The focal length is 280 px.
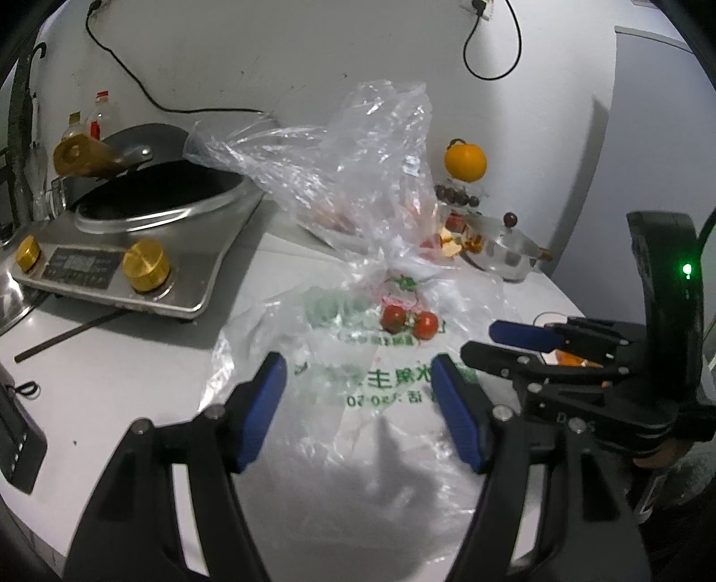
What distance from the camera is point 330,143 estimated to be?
0.911ft

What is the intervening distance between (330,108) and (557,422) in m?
0.633

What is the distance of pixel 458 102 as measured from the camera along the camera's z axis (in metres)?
0.522

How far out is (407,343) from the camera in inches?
10.90

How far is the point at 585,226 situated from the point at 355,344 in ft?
2.250

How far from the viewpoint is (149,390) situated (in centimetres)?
16.8

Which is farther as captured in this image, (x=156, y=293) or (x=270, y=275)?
(x=270, y=275)

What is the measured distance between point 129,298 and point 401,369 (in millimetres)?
247

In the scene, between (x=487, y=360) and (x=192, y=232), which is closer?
(x=487, y=360)

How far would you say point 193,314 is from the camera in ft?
0.573

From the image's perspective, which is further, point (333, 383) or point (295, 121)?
point (295, 121)

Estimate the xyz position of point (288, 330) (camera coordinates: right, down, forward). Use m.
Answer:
(-0.062, 0.037, 0.244)

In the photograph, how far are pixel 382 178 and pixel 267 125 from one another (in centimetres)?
23.6

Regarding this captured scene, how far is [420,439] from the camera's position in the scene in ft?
0.618

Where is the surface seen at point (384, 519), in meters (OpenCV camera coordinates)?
(0.018, 0.149, 0.130)

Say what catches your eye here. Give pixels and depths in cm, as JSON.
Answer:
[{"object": "worktop", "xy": [134, 358], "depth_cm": 18.5}]

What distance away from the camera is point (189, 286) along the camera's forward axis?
182mm

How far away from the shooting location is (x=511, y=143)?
23.55 inches
